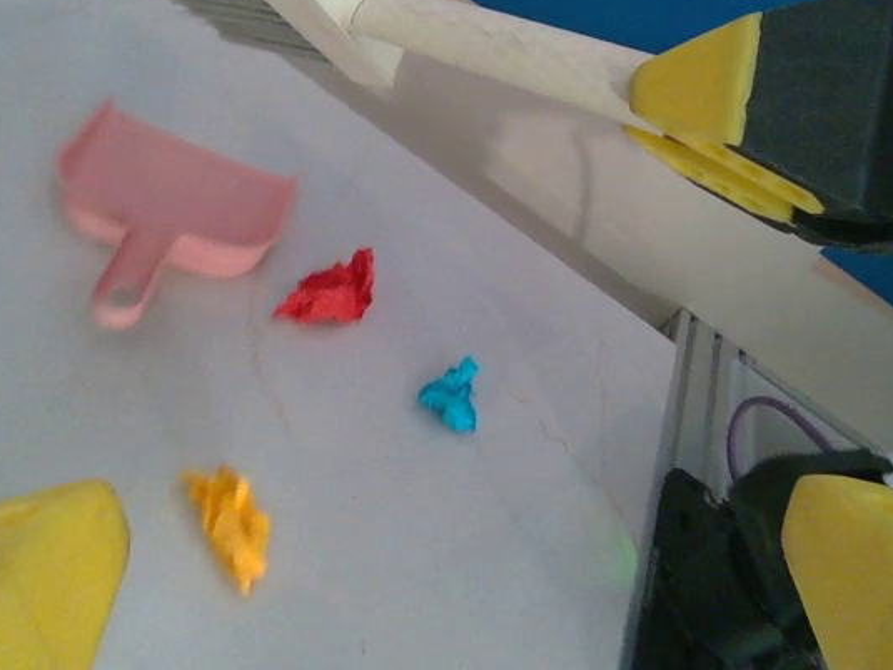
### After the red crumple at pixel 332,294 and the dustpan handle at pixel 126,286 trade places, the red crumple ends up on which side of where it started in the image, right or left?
left

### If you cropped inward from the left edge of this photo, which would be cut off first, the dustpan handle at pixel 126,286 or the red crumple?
the dustpan handle

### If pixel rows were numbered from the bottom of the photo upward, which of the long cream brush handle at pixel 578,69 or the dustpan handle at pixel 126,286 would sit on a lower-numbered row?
the dustpan handle

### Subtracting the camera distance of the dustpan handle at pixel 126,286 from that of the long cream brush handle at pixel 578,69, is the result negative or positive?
negative

